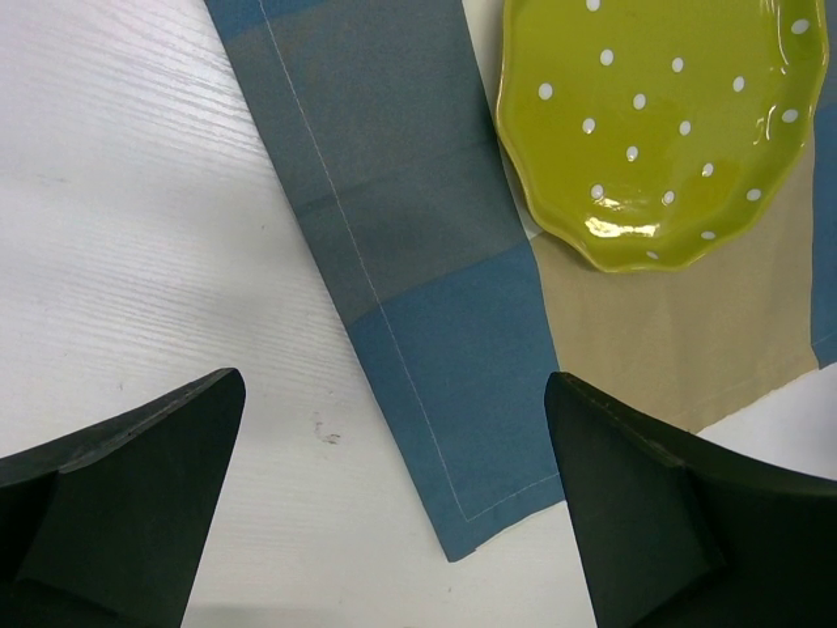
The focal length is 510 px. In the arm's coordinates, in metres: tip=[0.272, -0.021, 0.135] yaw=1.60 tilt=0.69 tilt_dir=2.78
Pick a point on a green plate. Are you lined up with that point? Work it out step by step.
Green plate: pixel (655, 118)
Where the gripper would land if lowered vertically: (332, 300)
Gap right in the picture ~ 0.174 m
Gap up in the picture ~ 0.092 m
Picture right, in the arm's axes = (cos(yaw), sin(yaw)) = (cos(1.60), sin(1.60)) = (-0.029, 1.000)
Picture up, in the arm's axes = (-sin(yaw), cos(yaw)) = (-1.000, -0.029)
Move = gap right * picture right + gap up * picture up = 0.174 * (-0.029, 1.000) + 0.092 * (-1.000, -0.029) = (-0.097, 0.171) m
New position = tip + move = (0.272, -0.021) + (-0.097, 0.171) = (0.175, 0.150) m
Distance to move = sqrt((-0.097)**2 + 0.171**2) = 0.197 m
Lined up (within 0.02 m)? 0.197 >= 0.02, so no
